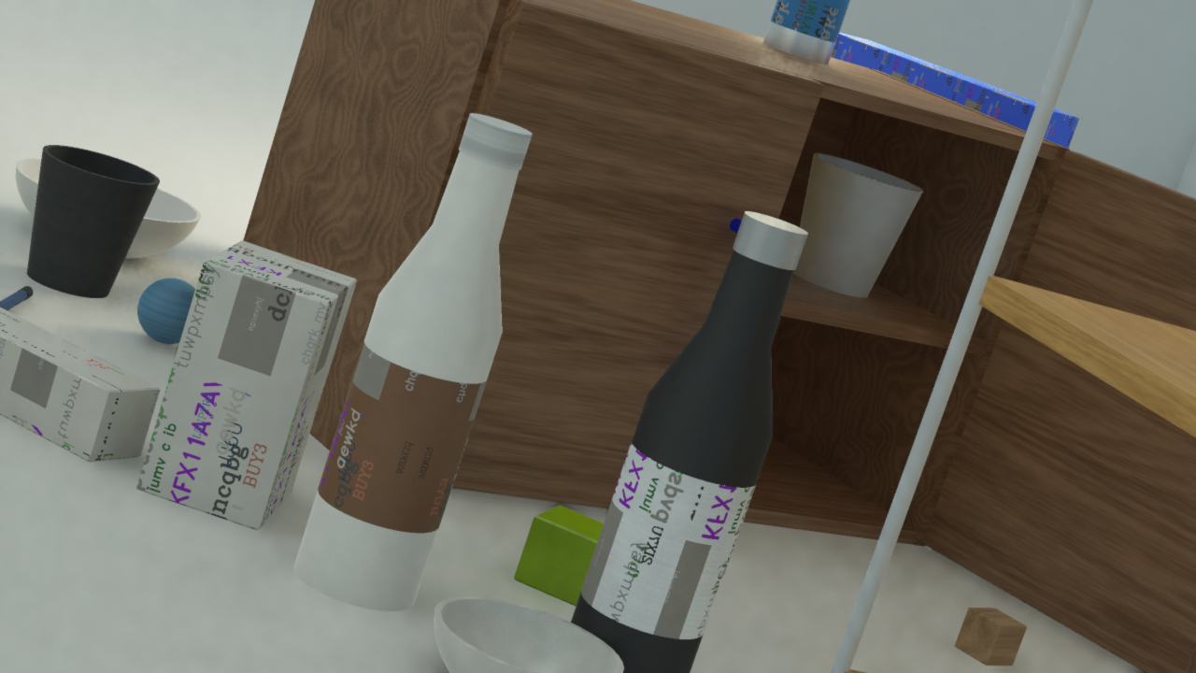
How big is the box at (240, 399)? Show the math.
Actual size ~ 13.6 cm
Opposite edges: (205, 512), (285, 255)
Apparent size = sqrt((285 - 205)**2 + (512 - 255)**2) = 269 px
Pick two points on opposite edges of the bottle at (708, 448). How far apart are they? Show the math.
Actual size ~ 5.9 cm
Opposite edges: (638, 424), (762, 466)
Apparent size = sqrt((762 - 638)**2 + (466 - 424)**2) = 131 px
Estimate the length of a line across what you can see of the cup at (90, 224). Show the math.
Actual size ~ 6.2 cm
Opposite edges: (36, 208), (134, 238)
Apparent size = sqrt((134 - 36)**2 + (238 - 208)**2) = 102 px
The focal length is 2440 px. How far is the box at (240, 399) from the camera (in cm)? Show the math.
Distance from the camera = focal length * actual size / apparent size = 2440 * 13.6 / 269 = 123.4 cm
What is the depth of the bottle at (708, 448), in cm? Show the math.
Distance from the camera = focal length * actual size / apparent size = 2440 * 5.9 / 131 = 109.9 cm
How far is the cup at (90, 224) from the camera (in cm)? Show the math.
Distance from the camera = focal length * actual size / apparent size = 2440 * 6.2 / 102 = 148.3 cm
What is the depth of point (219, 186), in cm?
200.9
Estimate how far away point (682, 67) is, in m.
1.35
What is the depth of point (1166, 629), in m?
1.45
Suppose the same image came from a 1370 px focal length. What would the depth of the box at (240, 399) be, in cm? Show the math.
Distance from the camera = focal length * actual size / apparent size = 1370 * 13.6 / 269 = 69.3 cm
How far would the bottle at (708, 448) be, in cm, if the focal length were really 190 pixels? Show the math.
Distance from the camera = focal length * actual size / apparent size = 190 * 5.9 / 131 = 8.6 cm
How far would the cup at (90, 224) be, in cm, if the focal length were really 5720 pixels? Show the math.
Distance from the camera = focal length * actual size / apparent size = 5720 * 6.2 / 102 = 347.7 cm
